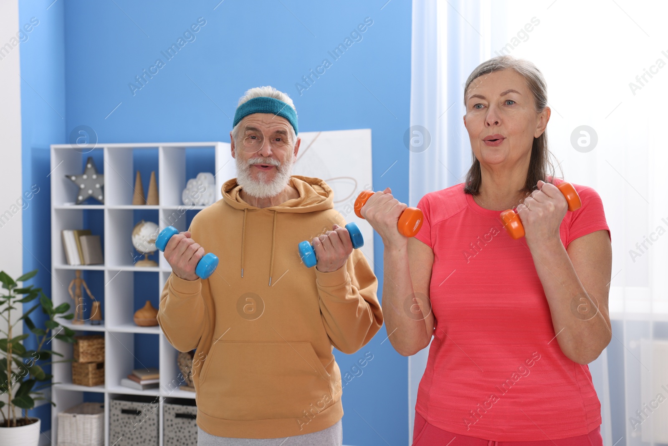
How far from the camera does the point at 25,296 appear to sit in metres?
3.06

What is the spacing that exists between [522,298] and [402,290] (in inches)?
9.7

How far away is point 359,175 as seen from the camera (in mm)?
3041

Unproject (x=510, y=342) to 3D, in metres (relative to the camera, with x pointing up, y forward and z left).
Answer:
(-0.24, 1.11, -0.36)

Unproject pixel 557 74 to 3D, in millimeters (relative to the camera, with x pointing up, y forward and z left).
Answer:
(698, 2561, -1051)

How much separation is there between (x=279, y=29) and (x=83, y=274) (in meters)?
2.00

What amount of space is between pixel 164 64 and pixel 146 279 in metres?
1.34

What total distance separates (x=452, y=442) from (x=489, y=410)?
0.33 ft

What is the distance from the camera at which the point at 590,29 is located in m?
2.51

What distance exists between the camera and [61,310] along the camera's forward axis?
3.04 meters

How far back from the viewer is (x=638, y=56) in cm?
245

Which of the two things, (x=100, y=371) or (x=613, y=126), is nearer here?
(x=613, y=126)

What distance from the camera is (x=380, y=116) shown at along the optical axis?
3.03 m

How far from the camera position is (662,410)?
238cm

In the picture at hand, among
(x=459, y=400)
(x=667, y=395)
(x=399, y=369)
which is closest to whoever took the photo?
(x=459, y=400)

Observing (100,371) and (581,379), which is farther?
(100,371)

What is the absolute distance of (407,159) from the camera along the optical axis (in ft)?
9.86

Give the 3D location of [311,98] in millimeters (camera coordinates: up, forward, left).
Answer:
(716, 3139, 131)

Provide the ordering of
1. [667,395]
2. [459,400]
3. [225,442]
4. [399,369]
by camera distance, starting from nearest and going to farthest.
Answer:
[459,400]
[225,442]
[667,395]
[399,369]

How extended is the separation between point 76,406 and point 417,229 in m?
3.09

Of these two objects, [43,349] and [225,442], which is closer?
[225,442]

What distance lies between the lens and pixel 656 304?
2430mm

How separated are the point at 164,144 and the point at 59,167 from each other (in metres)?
0.74
